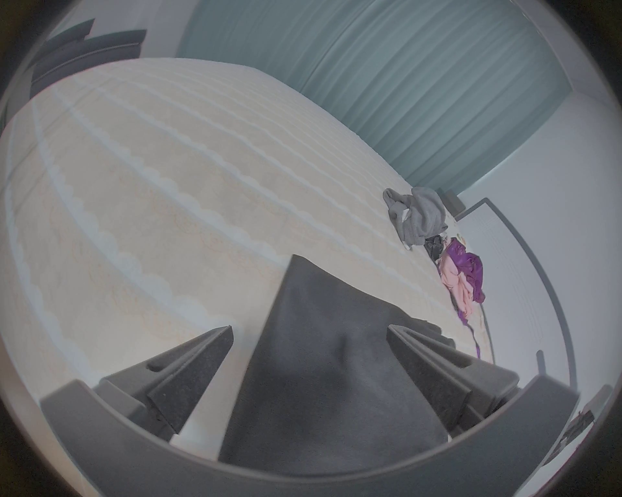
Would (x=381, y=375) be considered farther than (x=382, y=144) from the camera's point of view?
No

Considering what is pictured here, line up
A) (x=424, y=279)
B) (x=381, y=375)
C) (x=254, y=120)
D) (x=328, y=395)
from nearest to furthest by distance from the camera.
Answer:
(x=328, y=395) < (x=381, y=375) < (x=254, y=120) < (x=424, y=279)

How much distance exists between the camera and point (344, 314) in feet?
0.50

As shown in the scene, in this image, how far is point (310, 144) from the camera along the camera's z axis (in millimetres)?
364

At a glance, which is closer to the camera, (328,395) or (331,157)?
(328,395)

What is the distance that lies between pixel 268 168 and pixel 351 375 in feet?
0.87

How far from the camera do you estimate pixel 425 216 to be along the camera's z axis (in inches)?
13.98

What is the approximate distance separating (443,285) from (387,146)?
1297 mm

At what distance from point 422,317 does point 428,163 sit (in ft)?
5.10

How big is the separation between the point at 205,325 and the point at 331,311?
105 mm

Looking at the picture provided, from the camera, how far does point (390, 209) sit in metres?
0.41

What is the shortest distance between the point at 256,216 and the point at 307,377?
15.4cm

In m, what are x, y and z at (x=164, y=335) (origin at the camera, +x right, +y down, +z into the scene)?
(-0.094, 0.056, 0.079)

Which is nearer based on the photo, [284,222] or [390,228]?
[284,222]

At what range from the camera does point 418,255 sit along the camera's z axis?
1.300 ft

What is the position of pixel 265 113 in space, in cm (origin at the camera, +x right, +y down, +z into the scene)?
(-11.0, -33.1, 33.5)

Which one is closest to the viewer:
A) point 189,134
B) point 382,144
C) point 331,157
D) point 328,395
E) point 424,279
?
point 328,395

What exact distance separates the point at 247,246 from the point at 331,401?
0.486ft

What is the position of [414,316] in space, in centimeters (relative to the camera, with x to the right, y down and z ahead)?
(17.3, 11.4, 24.3)

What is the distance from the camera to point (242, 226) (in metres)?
0.16

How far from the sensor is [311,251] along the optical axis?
0.19 metres

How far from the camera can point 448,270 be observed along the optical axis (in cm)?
43.0

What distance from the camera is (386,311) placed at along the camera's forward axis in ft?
0.58
